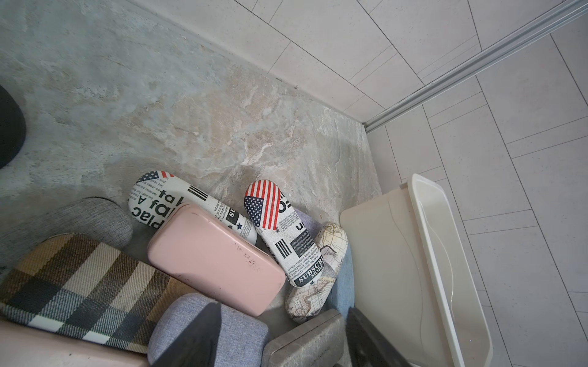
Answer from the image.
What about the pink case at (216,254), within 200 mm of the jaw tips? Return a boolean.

True

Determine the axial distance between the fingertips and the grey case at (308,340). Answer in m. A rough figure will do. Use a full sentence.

The fingertips would draw level with the grey case at (308,340) after a forward move of 0.09 m.

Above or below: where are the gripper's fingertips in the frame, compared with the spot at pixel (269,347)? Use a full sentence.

In the frame, the gripper's fingertips are above the spot at pixel (269,347).

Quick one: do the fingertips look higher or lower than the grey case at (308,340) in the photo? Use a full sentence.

In the photo, the fingertips appear higher than the grey case at (308,340).

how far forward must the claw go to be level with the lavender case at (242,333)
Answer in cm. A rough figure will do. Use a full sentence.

The fingertips would draw level with the lavender case at (242,333) after a forward move of 7 cm.

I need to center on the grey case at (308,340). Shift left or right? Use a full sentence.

The side of the gripper that the grey case at (308,340) is on is the right.

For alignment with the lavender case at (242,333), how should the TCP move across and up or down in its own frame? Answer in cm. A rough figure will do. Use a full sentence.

The sideways and vertical offset from the gripper's axis to the lavender case at (242,333) is 4 cm to the left and 13 cm down.

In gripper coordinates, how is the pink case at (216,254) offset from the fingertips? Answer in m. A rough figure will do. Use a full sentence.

In the end effector's own frame, reaching the pink case at (216,254) takes a move of 0.08 m to the left, 0.07 m down and 0.11 m forward.

